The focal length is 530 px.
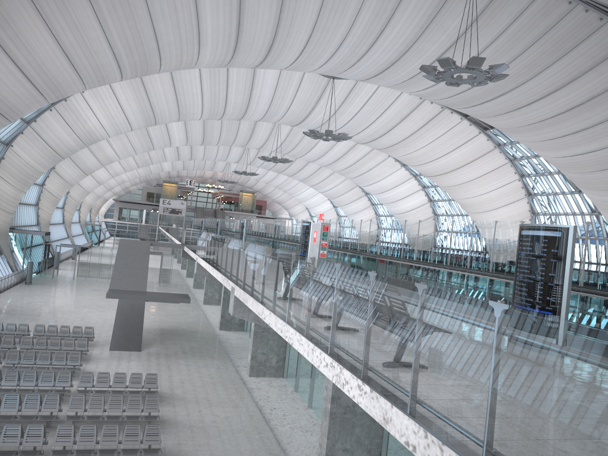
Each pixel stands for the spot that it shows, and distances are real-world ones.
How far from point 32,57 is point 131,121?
20367mm

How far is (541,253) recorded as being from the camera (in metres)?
7.78

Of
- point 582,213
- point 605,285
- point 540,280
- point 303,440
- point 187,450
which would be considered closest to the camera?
point 540,280

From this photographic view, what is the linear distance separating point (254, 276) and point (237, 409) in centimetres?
961

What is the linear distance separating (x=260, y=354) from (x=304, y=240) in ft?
21.3

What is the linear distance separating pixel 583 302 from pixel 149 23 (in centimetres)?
2296

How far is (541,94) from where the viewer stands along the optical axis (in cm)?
3234

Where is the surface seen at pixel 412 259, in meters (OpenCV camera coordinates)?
(3.54, 1.04, 17.22)

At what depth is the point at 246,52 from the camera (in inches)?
1163

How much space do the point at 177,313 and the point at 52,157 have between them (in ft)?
59.0

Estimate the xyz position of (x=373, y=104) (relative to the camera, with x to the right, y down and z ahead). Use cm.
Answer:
(609, -1080, 4595)

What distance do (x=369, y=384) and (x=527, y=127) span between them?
36.0 meters

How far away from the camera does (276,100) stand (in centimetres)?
4547

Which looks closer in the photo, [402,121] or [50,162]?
[50,162]

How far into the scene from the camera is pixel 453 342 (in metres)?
3.71

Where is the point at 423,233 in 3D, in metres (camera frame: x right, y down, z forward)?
(3.79, 0.18, 16.70)

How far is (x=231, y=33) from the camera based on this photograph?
27200 millimetres

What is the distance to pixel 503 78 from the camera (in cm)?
2378

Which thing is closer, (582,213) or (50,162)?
(50,162)

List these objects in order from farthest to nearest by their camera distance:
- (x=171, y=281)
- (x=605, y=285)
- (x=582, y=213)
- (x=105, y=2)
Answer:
(x=171, y=281), (x=582, y=213), (x=105, y=2), (x=605, y=285)

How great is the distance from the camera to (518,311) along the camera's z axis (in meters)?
3.12

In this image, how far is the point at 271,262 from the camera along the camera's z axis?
927cm

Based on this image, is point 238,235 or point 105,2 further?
point 238,235
